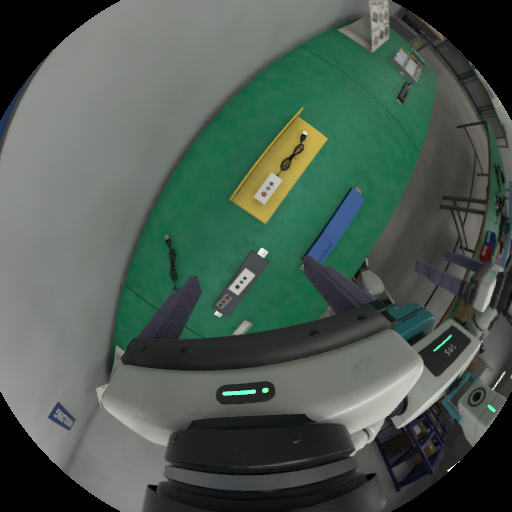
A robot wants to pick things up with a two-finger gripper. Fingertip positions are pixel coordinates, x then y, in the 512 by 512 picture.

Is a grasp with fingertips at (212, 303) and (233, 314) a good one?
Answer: No

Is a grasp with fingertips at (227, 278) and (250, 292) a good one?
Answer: Yes

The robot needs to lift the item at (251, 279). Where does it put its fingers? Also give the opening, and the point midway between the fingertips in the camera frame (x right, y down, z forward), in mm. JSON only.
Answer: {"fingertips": [[226, 279], [250, 293]], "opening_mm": 84, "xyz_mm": [-51, 89, 503]}

